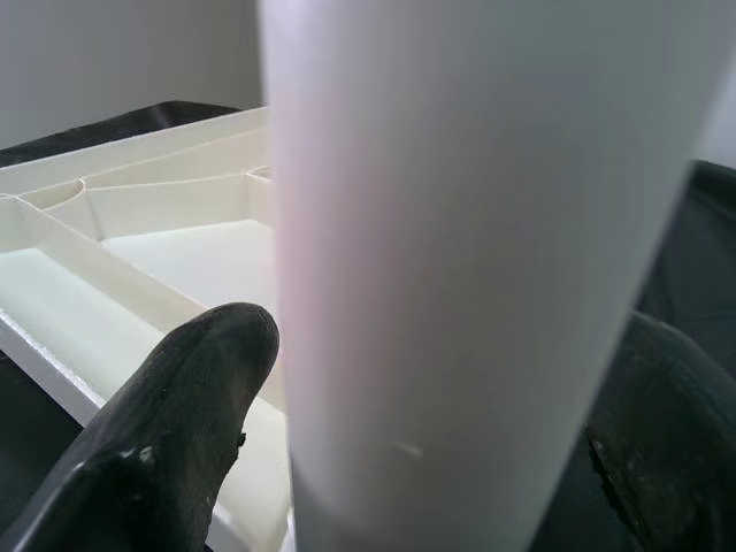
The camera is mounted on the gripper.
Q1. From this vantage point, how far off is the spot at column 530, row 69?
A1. about 0.045 m

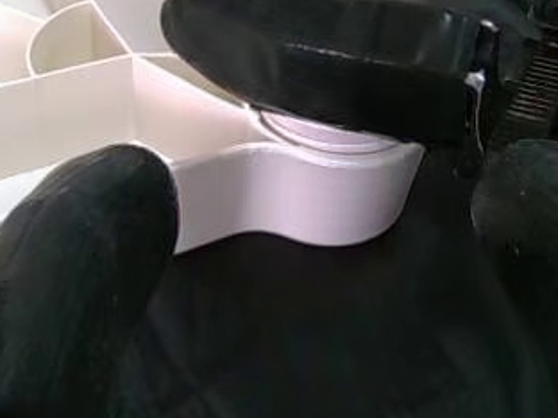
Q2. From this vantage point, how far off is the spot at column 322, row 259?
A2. about 0.135 m

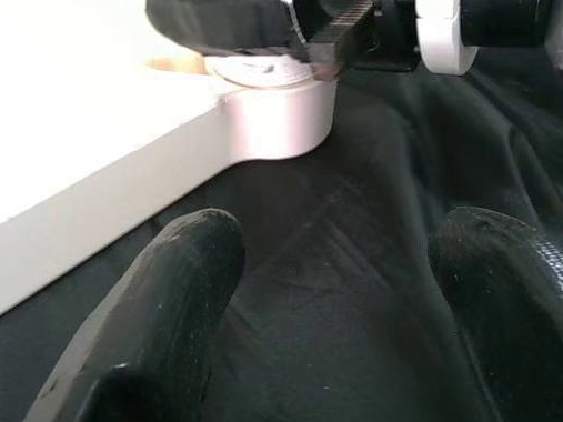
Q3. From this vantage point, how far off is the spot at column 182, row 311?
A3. about 0.068 m

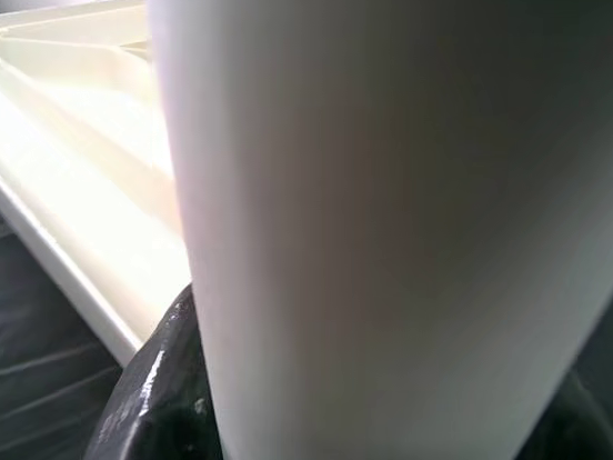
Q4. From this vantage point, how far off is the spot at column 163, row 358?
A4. about 0.062 m

